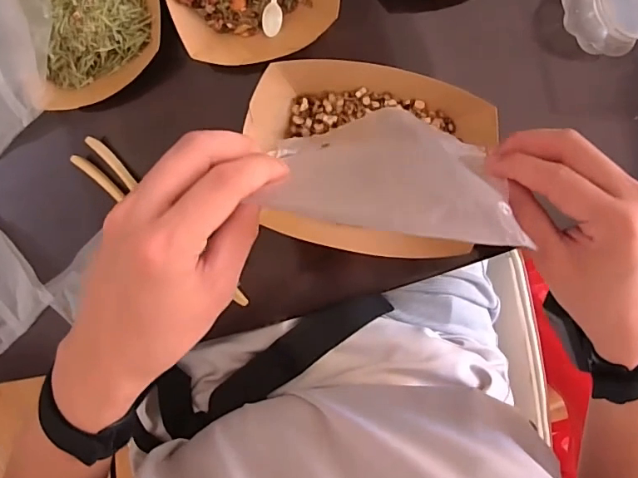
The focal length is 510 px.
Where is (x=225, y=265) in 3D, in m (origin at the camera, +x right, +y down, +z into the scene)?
(-0.044, 0.013, 0.241)

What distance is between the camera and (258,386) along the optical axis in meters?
0.37

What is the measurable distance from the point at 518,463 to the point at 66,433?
0.803ft

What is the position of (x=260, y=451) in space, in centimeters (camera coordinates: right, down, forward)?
(-3.2, 12.4, 27.8)

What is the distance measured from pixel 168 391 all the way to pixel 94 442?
5.98 inches

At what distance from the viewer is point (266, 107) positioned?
33.2 cm

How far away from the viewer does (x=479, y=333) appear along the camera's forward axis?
1.513ft

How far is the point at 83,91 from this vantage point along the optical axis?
33.0cm

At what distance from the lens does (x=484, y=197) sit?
0.755 ft

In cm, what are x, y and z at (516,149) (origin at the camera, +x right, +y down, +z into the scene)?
(10.8, -4.7, 26.1)

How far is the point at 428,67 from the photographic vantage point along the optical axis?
4.53m

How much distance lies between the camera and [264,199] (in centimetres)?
24.2

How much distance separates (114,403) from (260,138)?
19.8 centimetres

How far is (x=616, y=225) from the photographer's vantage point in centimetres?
22.2

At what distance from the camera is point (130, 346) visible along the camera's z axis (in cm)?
22.2
